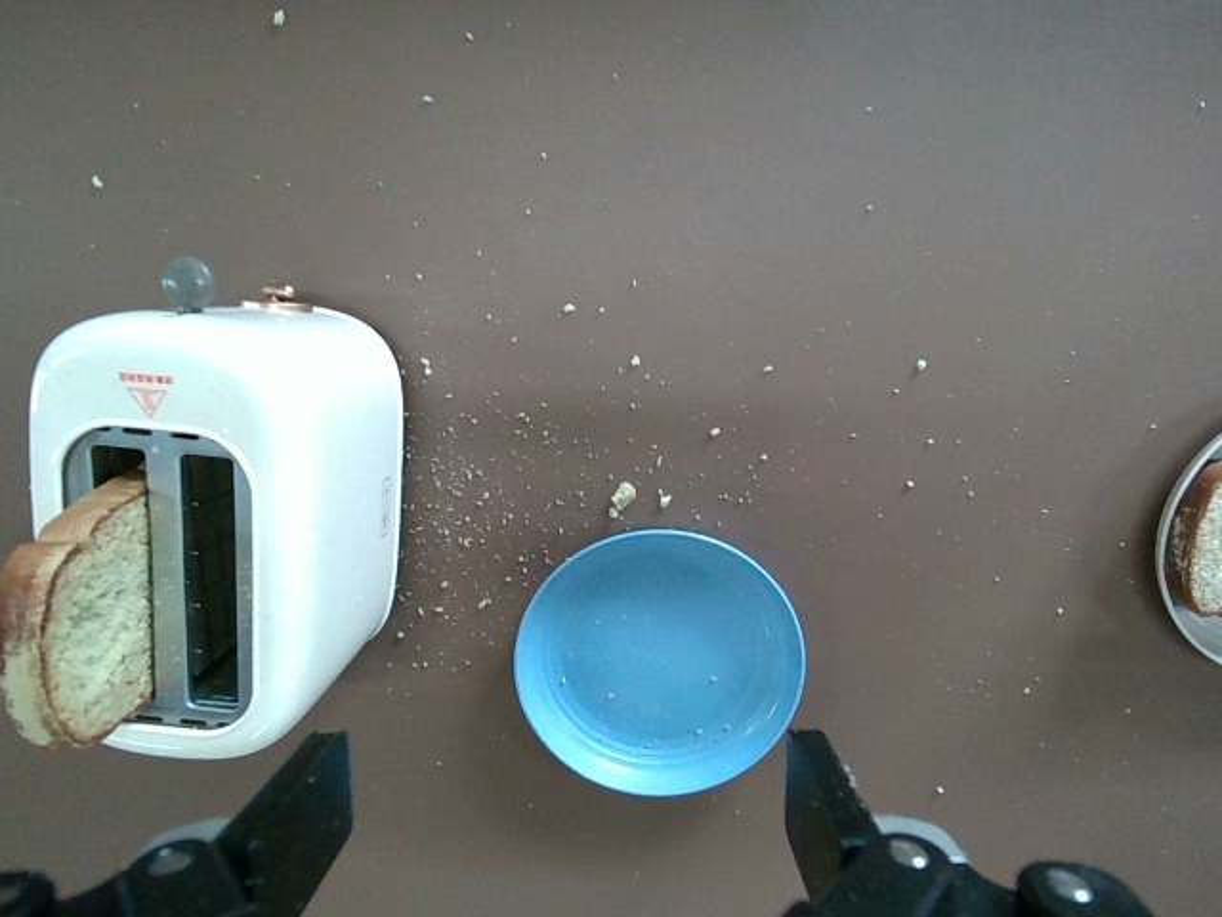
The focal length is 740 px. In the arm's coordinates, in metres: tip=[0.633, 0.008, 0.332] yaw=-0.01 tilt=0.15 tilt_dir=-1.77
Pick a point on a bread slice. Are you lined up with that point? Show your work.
Bread slice: pixel (73, 587)
Going straight down, the gripper lands at: (616, 438)
Offset right in the image ≈ -0.219 m
Offset up in the image ≈ -0.017 m
Image right, in the arm's axes = (cos(yaw), sin(yaw)) = (cos(-0.01), sin(-0.01)) = (1.000, -0.010)
Image up, in the arm's axes = (-sin(yaw), cos(yaw)) = (0.010, 1.000)
Move = offset right · image right + offset up · image up = -0.219 · (1.000, -0.010) + (-0.017) · (0.010, 1.000) = (-0.219, -0.015) m
Target = tip + move = (0.633, 0.008) + (-0.219, -0.015) = (0.414, -0.007) m
Distance to move = √((-0.219)² + (-0.015)²) = 0.220 m
Lined up (within 0.02 m)? 0.220 ≥ 0.02, so no
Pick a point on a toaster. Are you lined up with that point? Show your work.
Toaster: pixel (256, 411)
Going straight down, the gripper lands at: (616, 438)
Offset right in the image ≈ -0.155 m
Offset up in the image ≈ 0.047 m
Image right, in the arm's axes = (cos(yaw), sin(yaw)) = (cos(-0.01), sin(-0.01)) = (1.000, -0.010)
Image up, in the arm's axes = (-sin(yaw), cos(yaw)) = (0.010, 1.000)
Move = offset right · image right + offset up · image up = -0.155 · (1.000, -0.010) + 0.047 · (0.010, 1.000) = (-0.155, 0.049) m
Target = tip + move = (0.633, 0.008) + (-0.155, 0.049) = (0.478, 0.057) m
Distance to move = √((-0.155)² + 0.049²) = 0.163 m
Lined up (within 0.02 m)? 0.163 ≥ 0.02, so no
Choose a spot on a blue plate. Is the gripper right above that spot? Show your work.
Blue plate: pixel (659, 660)
Going straight down, the gripper lands at: (616, 438)
Offset right in the image ≈ 0.029 m
Offset up in the image ≈ -0.158 m
Image right, in the arm's axes = (cos(yaw), sin(yaw)) = (cos(-0.01), sin(-0.01)) = (1.000, -0.010)
Image up, in the arm's axes = (-sin(yaw), cos(yaw)) = (0.010, 1.000)
Move = offset right · image right + offset up · image up = 0.029 · (1.000, -0.010) + (-0.158) · (0.010, 1.000) = (0.027, -0.158) m
Target = tip + move = (0.633, 0.008) + (0.027, -0.158) = (0.660, -0.150) m
Distance to move = √(0.027² + (-0.158)²) = 0.160 m
Lined up (within 0.02 m)? 0.160 ≥ 0.02, so no
